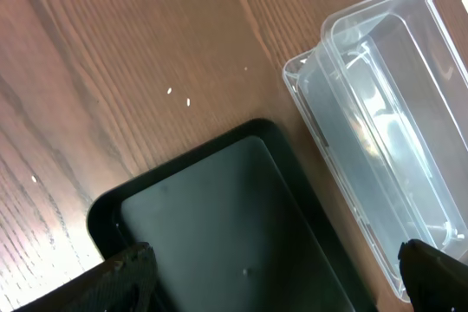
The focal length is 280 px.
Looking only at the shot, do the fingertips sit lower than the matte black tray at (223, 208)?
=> Yes
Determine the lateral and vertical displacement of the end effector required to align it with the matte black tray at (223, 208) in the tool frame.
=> Left 54 mm and down 105 mm
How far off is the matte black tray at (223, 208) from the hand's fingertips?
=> Approximately 205 mm
